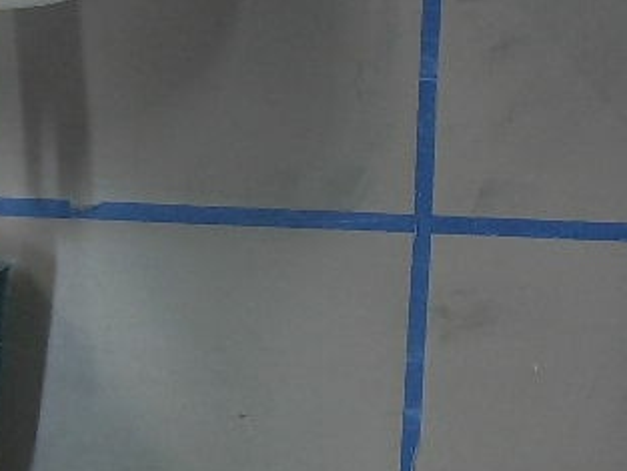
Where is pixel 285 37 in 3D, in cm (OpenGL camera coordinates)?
(-1.5, 10.5, -49.5)

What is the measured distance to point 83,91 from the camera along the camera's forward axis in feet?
1.648

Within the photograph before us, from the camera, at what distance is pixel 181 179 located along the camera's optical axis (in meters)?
0.502

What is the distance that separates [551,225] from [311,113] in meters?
0.142

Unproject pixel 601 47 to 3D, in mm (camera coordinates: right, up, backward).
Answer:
(153, 100, -486)

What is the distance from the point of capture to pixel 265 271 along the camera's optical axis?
1.646ft

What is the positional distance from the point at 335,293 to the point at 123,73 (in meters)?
0.163

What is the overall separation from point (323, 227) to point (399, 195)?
4.4 centimetres

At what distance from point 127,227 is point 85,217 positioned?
2.3 cm

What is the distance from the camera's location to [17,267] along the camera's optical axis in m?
0.509

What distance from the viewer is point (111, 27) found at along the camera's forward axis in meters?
0.500

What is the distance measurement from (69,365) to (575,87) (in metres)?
0.311

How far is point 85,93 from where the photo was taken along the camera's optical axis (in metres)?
0.502

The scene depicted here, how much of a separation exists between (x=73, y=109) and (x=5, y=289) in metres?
0.104

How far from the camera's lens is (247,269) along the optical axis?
19.77 inches

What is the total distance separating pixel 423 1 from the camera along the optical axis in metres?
0.490

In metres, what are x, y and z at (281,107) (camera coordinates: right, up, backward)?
(-0.017, 0.068, -0.497)

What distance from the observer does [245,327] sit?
0.504 m
